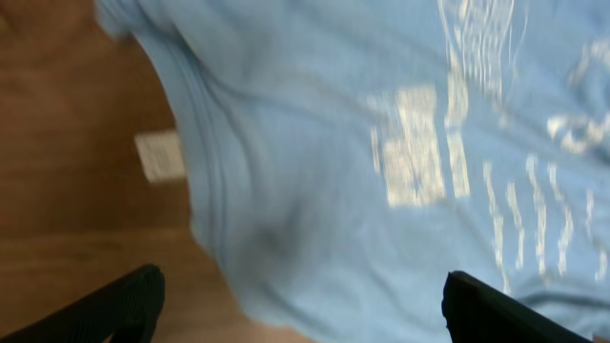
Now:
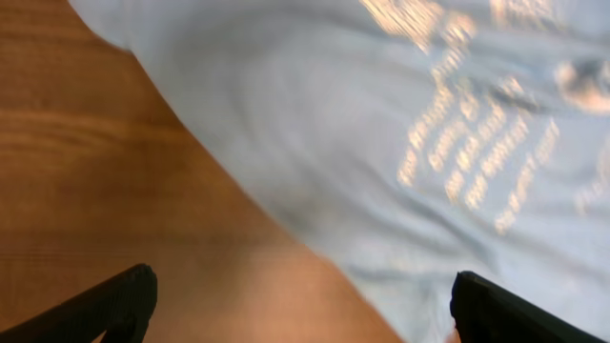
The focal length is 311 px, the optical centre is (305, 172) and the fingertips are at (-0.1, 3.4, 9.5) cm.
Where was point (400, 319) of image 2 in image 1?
out of view
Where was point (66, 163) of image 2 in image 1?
[77, 277]
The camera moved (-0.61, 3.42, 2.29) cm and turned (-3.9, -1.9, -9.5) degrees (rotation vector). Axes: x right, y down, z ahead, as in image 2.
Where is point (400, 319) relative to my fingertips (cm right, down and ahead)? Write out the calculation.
In image 1: out of view, so can't triangulate
Depth ≈ 24.3 cm
Right of the camera = (x - centre x) * depth / focal length = (400 - 305) * 24.3 / 311 = 7.4 cm
Down from the camera = (y - centre y) * depth / focal length = (319 - 172) * 24.3 / 311 = 11.5 cm
From the fingertips = (right, down, depth) - fingertips = (7.4, 11.5, 24.3) - (-0.1, 3.4, 9.5) = (7.5, 8.1, 14.8) cm
Would closing now pinch that exact spot? no
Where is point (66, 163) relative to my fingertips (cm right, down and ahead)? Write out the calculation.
In image 1: (77, 277)
Lens distortion: small
Without the rotation = (77, 277) rotated by (3.9, 1.9, 9.5) degrees = (84, 215)
Disparity in y = 215 - 163 = 52 px
Pixels from centre = 215 - 172 = 43 px
Depth = (focal length * move down - pixels from centre * move ahead) / disparity = (311 * 3.42 - 43 * 2.29) / 52 = (1063.62 - 98.47) / 52 = 965.15 / 52 = 18.6 cm
Right of the camera ≈ -14.6 cm
Down from the camera ≈ -0.5 cm
From the fingertips = (right, down, depth) - fingertips = (-14.6, -0.5, 18.6) - (-0.1, 3.4, 9.5) = (-14.5, -3.9, 9.1) cm
Would closing now pinch that exact spot? no
